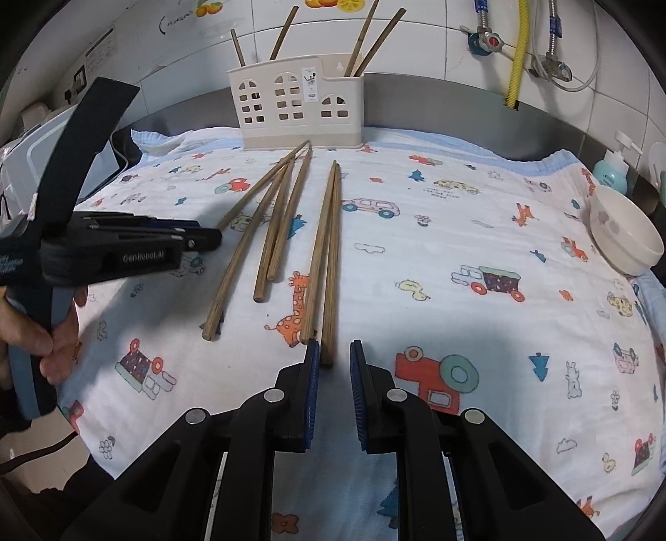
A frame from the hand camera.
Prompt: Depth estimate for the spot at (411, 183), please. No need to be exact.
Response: about 251 mm

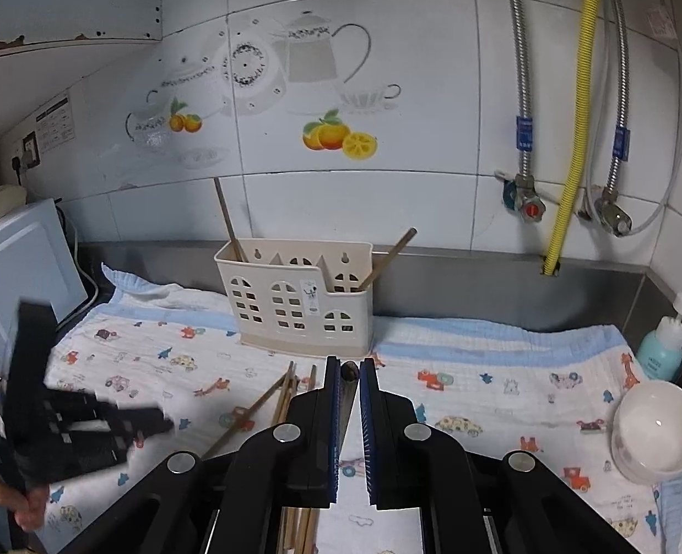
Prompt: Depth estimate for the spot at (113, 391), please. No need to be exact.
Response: about 393 mm

